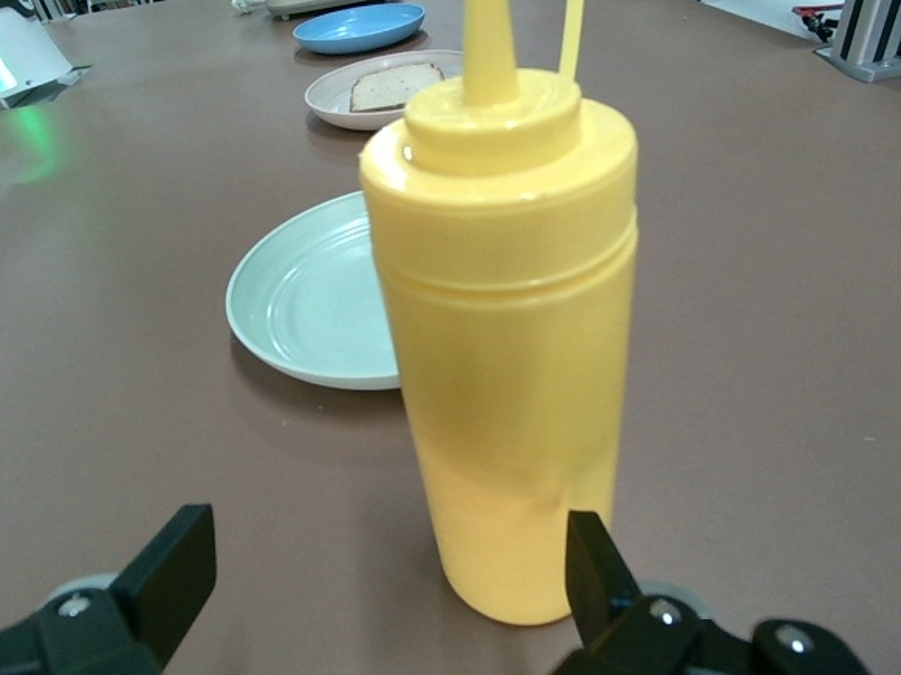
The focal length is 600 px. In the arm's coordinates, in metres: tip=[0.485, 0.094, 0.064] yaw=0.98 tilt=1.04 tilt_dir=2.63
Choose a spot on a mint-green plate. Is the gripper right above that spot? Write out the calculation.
Mint-green plate: at (308, 304)
Spot straight below the gripper: (433, 638)
Error right in the picture: about -0.072 m
Error up in the picture: about 0.199 m
Picture right, in the arm's axes = (cos(yaw), sin(yaw)) = (cos(0.98), sin(0.98)) = (0.557, 0.830)
Picture up, in the arm's axes = (-sin(yaw), cos(yaw)) = (-0.830, 0.557)
Move = error right * picture right + error up * picture up = -0.072 * (0.557, 0.830) + 0.199 * (-0.830, 0.557) = (-0.205, 0.051) m
Goal = tip + move = (0.485, 0.094) + (-0.205, 0.051) = (0.280, 0.145) m
Distance to move = sqrt((-0.205)^2 + 0.051^2) = 0.211 m
Lined up (within 0.02 m)? 0.211 >= 0.02, so no
